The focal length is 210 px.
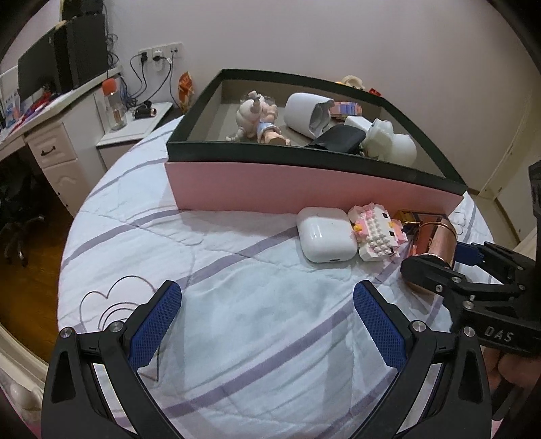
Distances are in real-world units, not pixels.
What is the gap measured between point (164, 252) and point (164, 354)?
68 mm

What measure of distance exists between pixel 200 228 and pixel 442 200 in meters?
0.226

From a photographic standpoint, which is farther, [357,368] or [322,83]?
[322,83]

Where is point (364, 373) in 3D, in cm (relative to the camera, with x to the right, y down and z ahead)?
(6.1, 9.4, 9.2)

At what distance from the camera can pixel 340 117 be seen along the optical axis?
0.882 feet

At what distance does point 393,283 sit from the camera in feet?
0.440

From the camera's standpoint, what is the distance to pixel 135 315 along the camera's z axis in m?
0.072

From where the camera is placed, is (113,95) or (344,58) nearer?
(113,95)

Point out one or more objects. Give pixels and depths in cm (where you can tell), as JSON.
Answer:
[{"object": "white earbud case", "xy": [326, 238], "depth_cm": 13.5}, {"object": "monitor", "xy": [38, 66]}]

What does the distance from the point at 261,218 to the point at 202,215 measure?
1.77 inches

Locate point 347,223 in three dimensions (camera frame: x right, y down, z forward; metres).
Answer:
(0.059, 0.001, 0.143)

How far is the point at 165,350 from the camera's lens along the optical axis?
0.092 metres

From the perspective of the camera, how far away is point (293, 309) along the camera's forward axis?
0.118m

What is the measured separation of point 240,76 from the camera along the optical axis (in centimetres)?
26.3

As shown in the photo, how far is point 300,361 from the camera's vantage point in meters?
0.098

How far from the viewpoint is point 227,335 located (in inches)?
4.07

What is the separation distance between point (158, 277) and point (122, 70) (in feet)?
4.157

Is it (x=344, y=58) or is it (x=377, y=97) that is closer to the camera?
(x=377, y=97)
